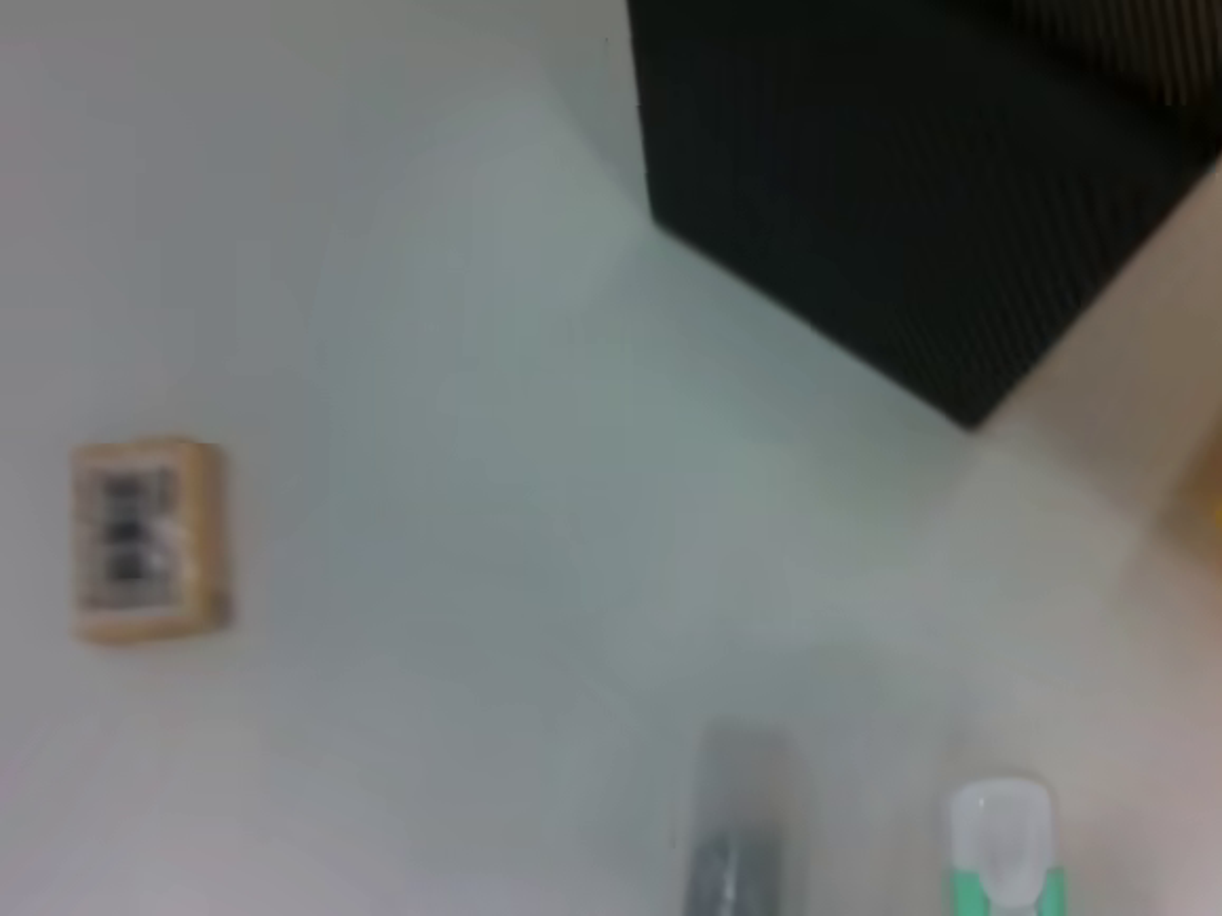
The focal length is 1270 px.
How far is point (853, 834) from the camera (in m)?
0.212
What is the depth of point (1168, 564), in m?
0.221
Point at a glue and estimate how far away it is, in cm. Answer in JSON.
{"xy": [733, 879], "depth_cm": 20.7}
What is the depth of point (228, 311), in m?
0.232
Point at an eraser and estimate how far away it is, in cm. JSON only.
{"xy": [146, 535], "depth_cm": 21.1}
